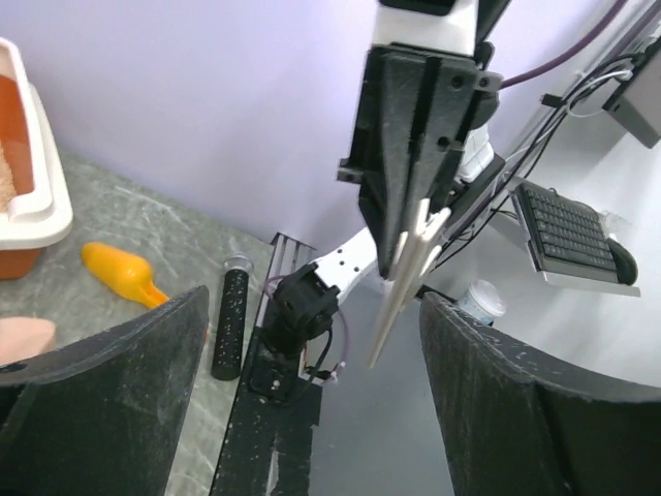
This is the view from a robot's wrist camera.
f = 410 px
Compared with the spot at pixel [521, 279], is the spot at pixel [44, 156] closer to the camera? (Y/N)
Y.
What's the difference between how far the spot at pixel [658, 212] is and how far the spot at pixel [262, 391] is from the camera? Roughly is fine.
Around 342 millimeters.
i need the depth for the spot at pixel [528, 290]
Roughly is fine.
Around 1033 millimeters.
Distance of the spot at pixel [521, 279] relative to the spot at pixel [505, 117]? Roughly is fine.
Around 467 millimeters.
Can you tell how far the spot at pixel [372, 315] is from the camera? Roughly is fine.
Around 823 millimeters.
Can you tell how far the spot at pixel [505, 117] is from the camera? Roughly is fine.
Around 710 millimeters.
